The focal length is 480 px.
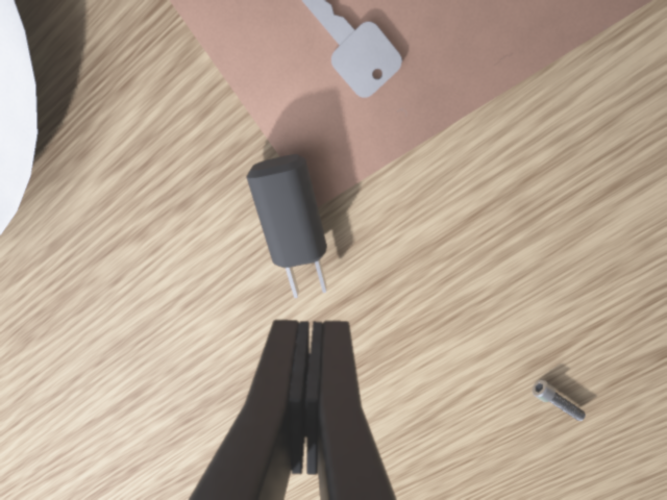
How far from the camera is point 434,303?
8.72 inches

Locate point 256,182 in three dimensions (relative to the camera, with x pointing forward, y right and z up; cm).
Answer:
(17.8, -2.9, 2.5)

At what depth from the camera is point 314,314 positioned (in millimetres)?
226

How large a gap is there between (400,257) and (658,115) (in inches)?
4.49

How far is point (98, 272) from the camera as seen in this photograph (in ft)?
0.72

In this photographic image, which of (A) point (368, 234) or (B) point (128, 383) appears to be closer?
(A) point (368, 234)

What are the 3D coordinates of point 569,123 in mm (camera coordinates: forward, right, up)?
(186, 92, 49)

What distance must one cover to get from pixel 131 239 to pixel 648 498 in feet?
1.03

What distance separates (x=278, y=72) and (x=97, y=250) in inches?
4.51

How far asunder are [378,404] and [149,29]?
0.20 m

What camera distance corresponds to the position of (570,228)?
204mm

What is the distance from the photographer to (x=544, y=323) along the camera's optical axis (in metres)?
0.22

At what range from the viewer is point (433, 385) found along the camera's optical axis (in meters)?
0.24

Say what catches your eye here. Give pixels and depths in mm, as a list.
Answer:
- bolt (557, 399): 234 mm
- plug (289, 215): 183 mm
- key (357, 50): 173 mm

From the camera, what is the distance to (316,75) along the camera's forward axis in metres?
0.18

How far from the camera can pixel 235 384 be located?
245 mm

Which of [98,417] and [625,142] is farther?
[98,417]

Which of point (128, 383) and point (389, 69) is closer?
point (389, 69)
